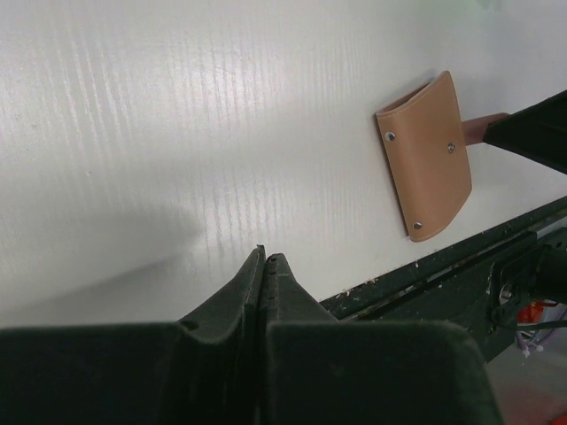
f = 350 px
Tell me the distance from the viewpoint to the point at 308,104. Answer in inches. Round it. 8
Tell me the distance from the viewpoint to the point at 83,51. Answer in inches. Round it. 6
Tell me the distance from the viewpoint to the point at 134,150. Answer in inches. Round it. 6
Tell me the distance from the viewpoint to the point at 42,23. Answer in inches. Round it. 5
Tell me the distance from the viewpoint to the point at 353,255. Answer in inches. Round it. 10
Tell me the distance from the viewpoint to the point at 500,291. Answer in inches. Round it. 15
